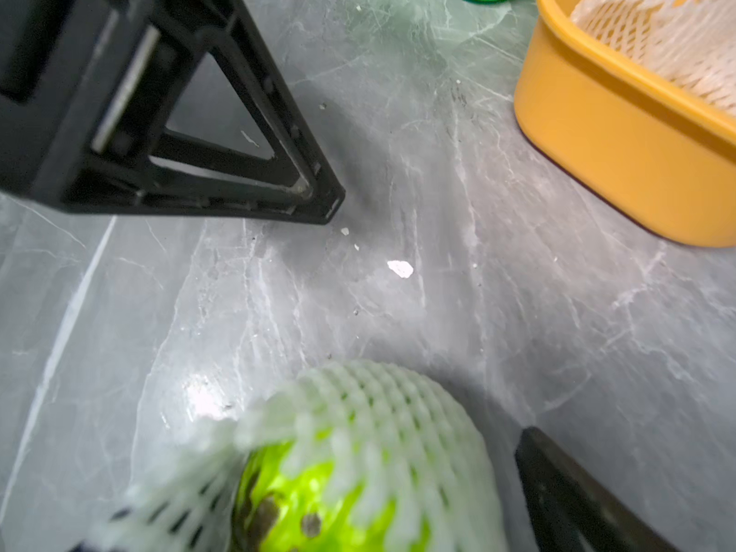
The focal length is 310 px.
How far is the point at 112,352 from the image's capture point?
0.476 ft

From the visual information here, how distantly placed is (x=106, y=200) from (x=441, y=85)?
205 mm

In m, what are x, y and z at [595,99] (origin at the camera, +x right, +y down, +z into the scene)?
(0.098, -0.071, 0.133)

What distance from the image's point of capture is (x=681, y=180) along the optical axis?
0.429 ft

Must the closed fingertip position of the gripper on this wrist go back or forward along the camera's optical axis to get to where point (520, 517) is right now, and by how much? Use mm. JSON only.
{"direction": "forward", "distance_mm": 25}

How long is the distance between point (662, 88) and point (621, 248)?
7.4 cm

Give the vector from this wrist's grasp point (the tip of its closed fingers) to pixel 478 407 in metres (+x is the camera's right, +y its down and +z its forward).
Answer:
(0.048, 0.004, 0.039)

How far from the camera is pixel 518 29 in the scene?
9.05 inches

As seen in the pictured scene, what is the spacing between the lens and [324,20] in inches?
9.38

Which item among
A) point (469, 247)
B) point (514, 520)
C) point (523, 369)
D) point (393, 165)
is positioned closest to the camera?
point (514, 520)

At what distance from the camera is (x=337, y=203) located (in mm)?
120

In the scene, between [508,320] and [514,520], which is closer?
[514,520]

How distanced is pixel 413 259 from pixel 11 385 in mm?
195

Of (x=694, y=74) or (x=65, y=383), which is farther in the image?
(x=694, y=74)

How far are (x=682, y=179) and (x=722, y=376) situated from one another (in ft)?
0.273

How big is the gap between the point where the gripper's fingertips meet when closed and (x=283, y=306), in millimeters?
78

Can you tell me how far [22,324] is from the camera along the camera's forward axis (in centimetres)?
15.0

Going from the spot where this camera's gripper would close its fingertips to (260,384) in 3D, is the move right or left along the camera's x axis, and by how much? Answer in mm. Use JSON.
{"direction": "left", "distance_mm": 48}

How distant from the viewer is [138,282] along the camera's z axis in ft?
0.519

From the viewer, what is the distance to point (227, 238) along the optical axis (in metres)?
0.167

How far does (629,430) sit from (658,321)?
0.168 ft

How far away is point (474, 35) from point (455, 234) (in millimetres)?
163

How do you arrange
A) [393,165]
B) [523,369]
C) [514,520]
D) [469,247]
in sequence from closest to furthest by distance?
[514,520], [523,369], [469,247], [393,165]

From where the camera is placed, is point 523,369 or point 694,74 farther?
point 694,74

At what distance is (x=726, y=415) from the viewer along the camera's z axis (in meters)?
0.133

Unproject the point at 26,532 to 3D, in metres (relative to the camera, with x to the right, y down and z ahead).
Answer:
(-0.132, 0.092, 0.120)

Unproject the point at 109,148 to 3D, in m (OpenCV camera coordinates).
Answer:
(-0.058, -0.027, 0.068)
